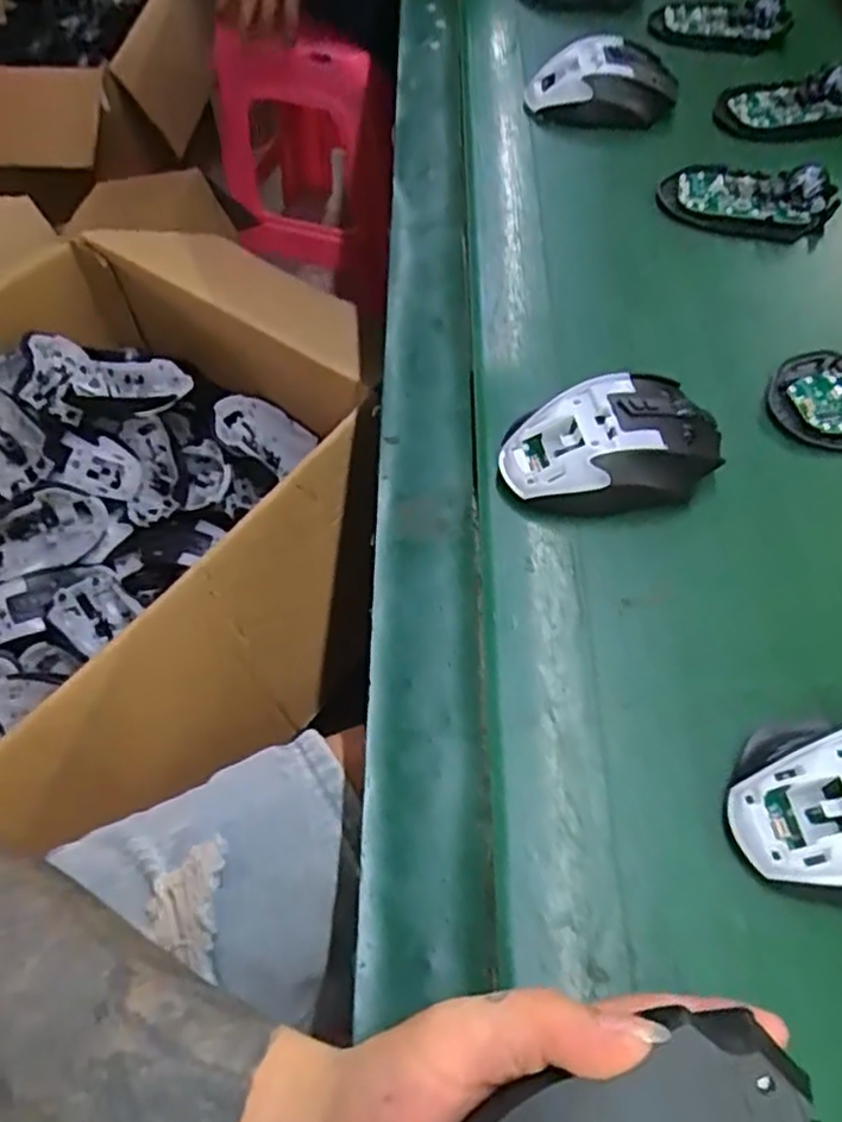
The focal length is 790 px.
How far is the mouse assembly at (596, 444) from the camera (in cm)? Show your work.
Edges: (497, 464), (720, 431)
True size ≈ 11.9 cm
Size in the image = √((720 − 497)² + (464 − 431)²) = 225 px
Depth = focal length × true size ÷ size in the image = 790 × 11.9 ÷ 225 = 41.8 cm
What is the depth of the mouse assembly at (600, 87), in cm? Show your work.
Edges: (524, 89), (678, 95)
True size ≈ 12.1 cm
Size in the image = √((678 − 524)² + (95 − 89)²) = 154 px
Depth = focal length × true size ÷ size in the image = 790 × 12.1 ÷ 154 = 62.1 cm
